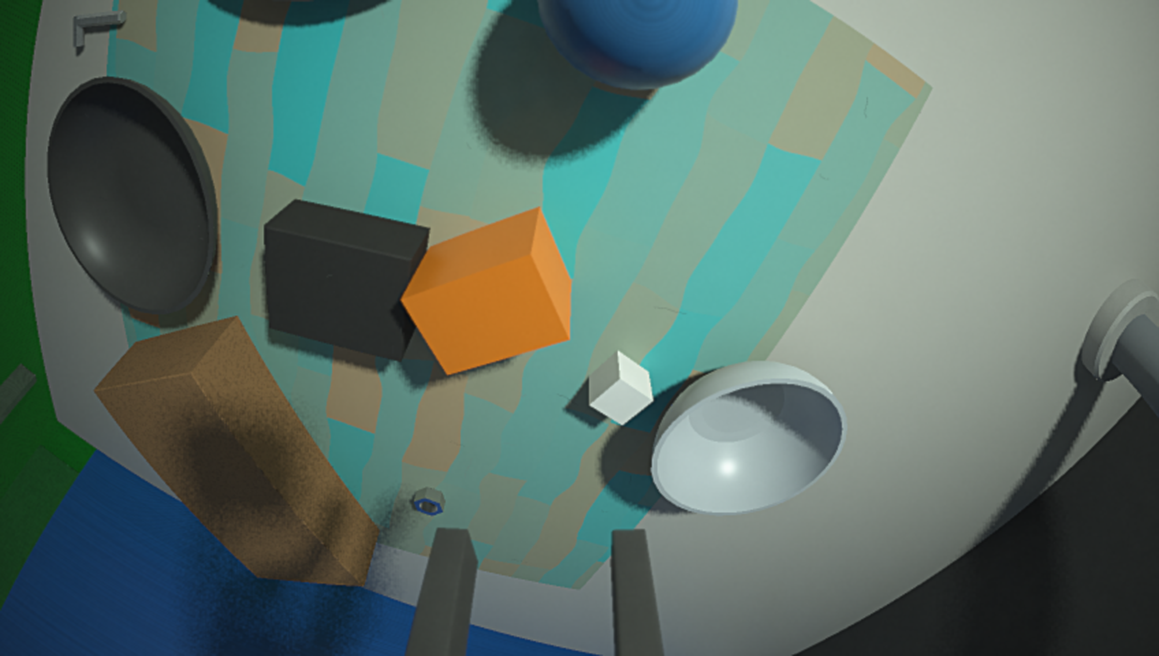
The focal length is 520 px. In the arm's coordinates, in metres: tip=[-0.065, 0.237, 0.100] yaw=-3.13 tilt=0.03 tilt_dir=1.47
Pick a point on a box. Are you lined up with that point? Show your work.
Box: at (342, 276)
Spot straight below the gripper: (561, 234)
Offset right in the picture ≈ -0.096 m
Offset up in the picture ≈ 0.000 m
Picture right, in the arm's axes = (cos(yaw), sin(yaw)) = (cos(-3.13), sin(-3.13)) = (-1.000, -0.012)
Picture up, in the arm's axes = (-sin(yaw), cos(yaw)) = (0.012, -1.000)
Move = offset right × picture right + offset up × picture up = -0.096 × (-1.000, -0.012) + 0.000 × (0.012, -1.000) = (0.096, 0.001) m
Target = tip + move = (-0.065, 0.237) + (0.096, 0.001) = (0.031, 0.238) m
Length of the move = √(0.096² + 0.001²) = 0.096 m
Lined up (within 0.02 m)? 0.096 ≥ 0.02, so no
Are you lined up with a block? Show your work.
Block: at (491, 293)
Spot straight below the gripper: (561, 234)
Offset right in the picture ≈ -0.026 m
Offset up in the picture ≈ -0.002 m
Picture right, in the arm's axes = (cos(yaw), sin(yaw)) = (cos(-3.13), sin(-3.13)) = (-1.000, -0.012)
Picture up, in the arm's axes = (-sin(yaw), cos(yaw)) = (0.012, -1.000)
Move = offset right × picture right + offset up × picture up = -0.026 × (-1.000, -0.012) + (-0.002) × (0.012, -1.000) = (0.026, 0.002) m
Target = tip + move = (-0.065, 0.237) + (0.026, 0.002) = (-0.039, 0.239) m
Length of the move = √(0.026² + 0.002²) = 0.026 m
Lined up (within 0.02 m)? 0.026 ≥ 0.02, so no
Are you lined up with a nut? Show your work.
Nut: at (429, 500)
Spot straight below the gripper: (561, 234)
Offset right in the picture ≈ -0.100 m
Offset up in the picture ≈ -0.188 m
Picture right, in the arm's axes = (cos(yaw), sin(yaw)) = (cos(-3.13), sin(-3.13)) = (-1.000, -0.012)
Picture up, in the arm's axes = (-sin(yaw), cos(yaw)) = (0.012, -1.000)
Move = offset right × picture right + offset up × picture up = -0.100 × (-1.000, -0.012) + (-0.188) × (0.012, -1.000) = (0.098, 0.189) m
Target = tip + move = (-0.065, 0.237) + (0.098, 0.189) = (0.033, 0.426) m
Length of the move = √(0.098² + 0.189²) = 0.213 m
Lined up (within 0.02 m)? 0.213 ≥ 0.02, so no
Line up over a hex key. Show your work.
Hex key: at (94, 21)
Spot straight below the gripper: (561, 234)
Offset right in the picture ≈ -0.238 m
Offset up in the picture ≈ 0.150 m
Picture right, in the arm's axes = (cos(yaw), sin(yaw)) = (cos(-3.13), sin(-3.13)) = (-1.000, -0.012)
Picture up, in the arm's axes = (-sin(yaw), cos(yaw)) = (0.012, -1.000)
Move = offset right × picture right + offset up × picture up = -0.238 × (-1.000, -0.012) + 0.150 × (0.012, -1.000) = (0.240, -0.147) m
Target = tip + move = (-0.065, 0.237) + (0.240, -0.147) = (0.175, 0.090) m
Length of the move = √(0.240² + (-0.147)²) = 0.281 m
Lined up to begin with (within 0.02 m)? 0.281 ≥ 0.02, so no
